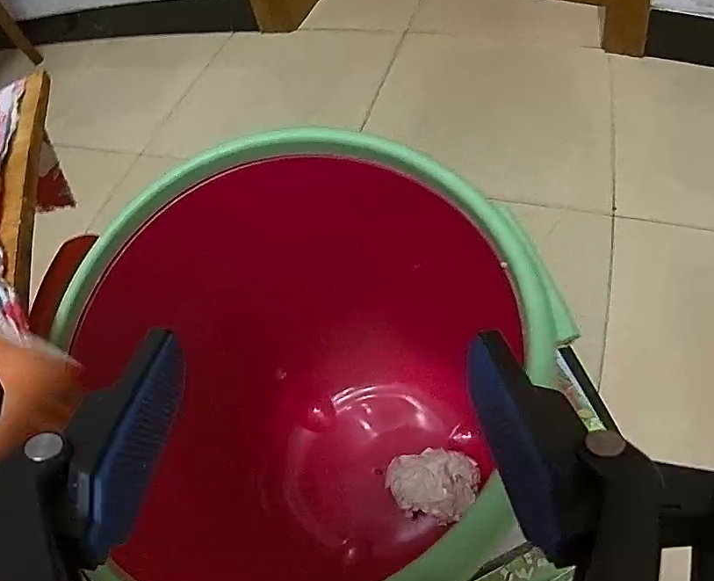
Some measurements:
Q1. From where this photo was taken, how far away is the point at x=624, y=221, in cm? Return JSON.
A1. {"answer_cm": 82.6}

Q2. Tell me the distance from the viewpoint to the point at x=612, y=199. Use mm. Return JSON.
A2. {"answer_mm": 852}

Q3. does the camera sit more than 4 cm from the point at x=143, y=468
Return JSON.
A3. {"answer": true}

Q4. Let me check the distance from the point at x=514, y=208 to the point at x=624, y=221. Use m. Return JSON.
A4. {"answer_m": 0.195}

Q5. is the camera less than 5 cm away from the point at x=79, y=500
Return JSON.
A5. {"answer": false}

